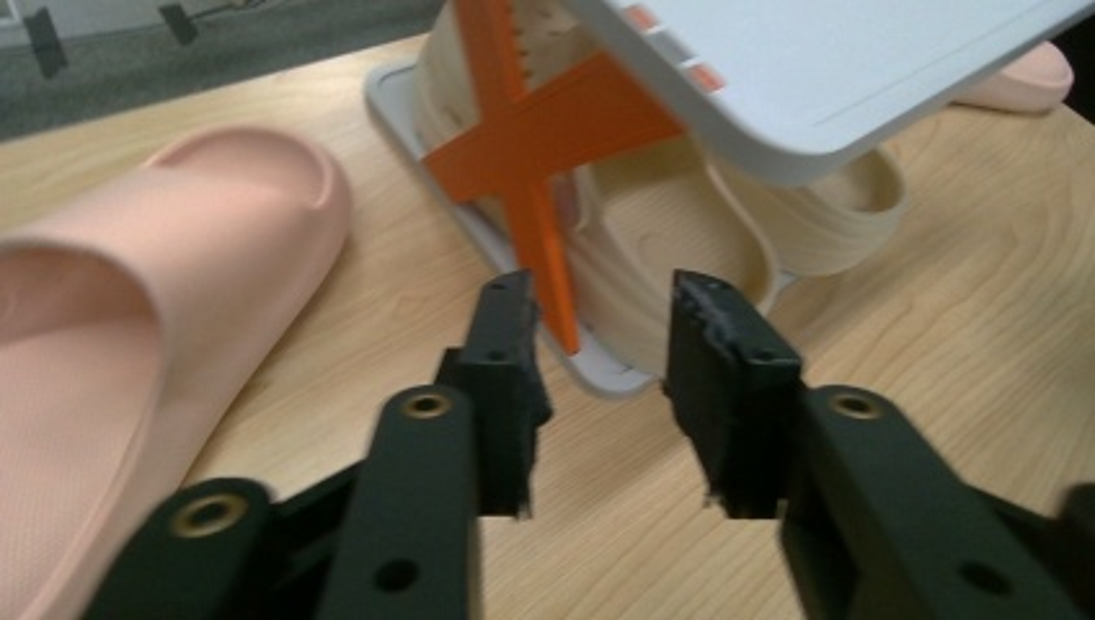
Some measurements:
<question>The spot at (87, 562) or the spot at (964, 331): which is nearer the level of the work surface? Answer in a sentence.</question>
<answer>Of the spot at (87, 562) and the spot at (964, 331), the spot at (964, 331) is lower.</answer>
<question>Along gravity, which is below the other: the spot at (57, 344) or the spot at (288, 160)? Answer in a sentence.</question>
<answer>The one that's lower is the spot at (57, 344).</answer>
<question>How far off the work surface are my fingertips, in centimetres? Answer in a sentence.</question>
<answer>The fingertips are 16.3cm off the work surface.</answer>
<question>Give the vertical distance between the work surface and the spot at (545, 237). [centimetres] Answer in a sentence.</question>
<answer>Relative to the work surface, the height of the spot at (545, 237) is 6.5cm.</answer>
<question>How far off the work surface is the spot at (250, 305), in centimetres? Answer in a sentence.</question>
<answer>The spot at (250, 305) is 3.9cm above the work surface.</answer>
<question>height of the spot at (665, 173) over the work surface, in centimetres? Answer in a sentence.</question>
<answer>Relative to the work surface, the height of the spot at (665, 173) is 5.3cm.</answer>
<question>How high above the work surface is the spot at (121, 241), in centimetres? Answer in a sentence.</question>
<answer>Relative to the work surface, the height of the spot at (121, 241) is 8.2cm.</answer>
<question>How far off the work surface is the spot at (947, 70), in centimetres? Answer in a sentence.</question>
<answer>Relative to the work surface, the height of the spot at (947, 70) is 17.0cm.</answer>
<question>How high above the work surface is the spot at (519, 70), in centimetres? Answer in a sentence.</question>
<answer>The spot at (519, 70) is 12.0cm above the work surface.</answer>
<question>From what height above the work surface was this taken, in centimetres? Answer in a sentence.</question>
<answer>The camera is 25.7cm above the work surface.</answer>
